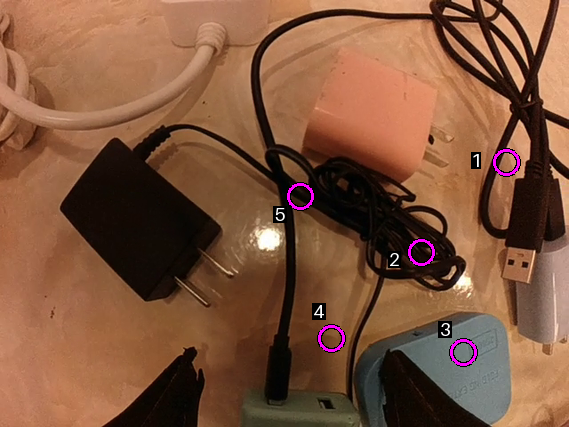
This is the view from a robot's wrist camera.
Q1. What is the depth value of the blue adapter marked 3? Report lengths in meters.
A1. 0.098 m

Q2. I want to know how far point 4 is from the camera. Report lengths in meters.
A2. 0.113 m

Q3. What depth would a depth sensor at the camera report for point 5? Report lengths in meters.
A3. 0.112 m

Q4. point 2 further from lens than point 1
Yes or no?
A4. no

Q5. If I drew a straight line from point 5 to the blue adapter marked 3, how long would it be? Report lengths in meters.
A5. 0.086 m

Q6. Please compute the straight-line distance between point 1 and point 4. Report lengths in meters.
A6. 0.121 m

